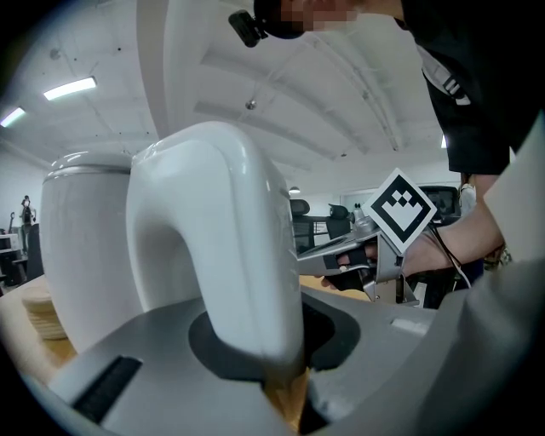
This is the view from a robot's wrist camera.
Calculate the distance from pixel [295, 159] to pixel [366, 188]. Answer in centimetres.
324.9 centimetres

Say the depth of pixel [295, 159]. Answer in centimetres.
510.5 centimetres

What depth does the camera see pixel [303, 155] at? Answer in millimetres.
4733 millimetres

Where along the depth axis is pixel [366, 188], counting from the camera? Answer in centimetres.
464.4 centimetres

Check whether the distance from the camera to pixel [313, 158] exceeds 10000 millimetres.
Nope

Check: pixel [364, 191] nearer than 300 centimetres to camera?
Nope

